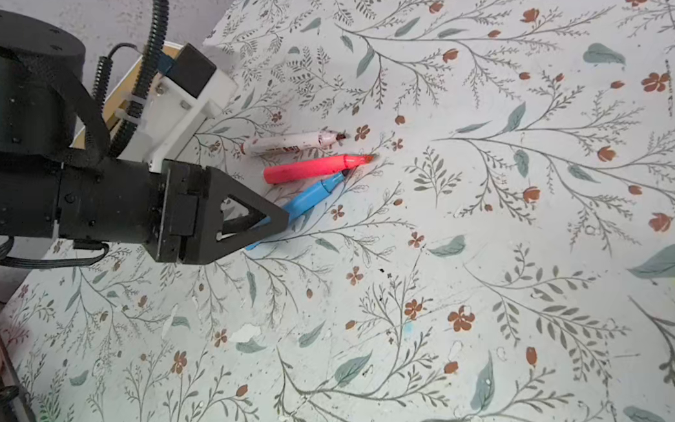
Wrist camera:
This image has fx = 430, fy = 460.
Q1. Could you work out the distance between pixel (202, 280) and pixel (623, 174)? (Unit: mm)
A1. 366

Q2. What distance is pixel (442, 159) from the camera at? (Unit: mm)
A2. 342

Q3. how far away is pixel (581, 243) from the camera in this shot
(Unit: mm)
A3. 252

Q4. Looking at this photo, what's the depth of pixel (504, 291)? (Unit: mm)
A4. 266

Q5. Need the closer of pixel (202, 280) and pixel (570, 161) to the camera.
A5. pixel (570, 161)

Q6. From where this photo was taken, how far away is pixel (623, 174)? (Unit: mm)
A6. 256

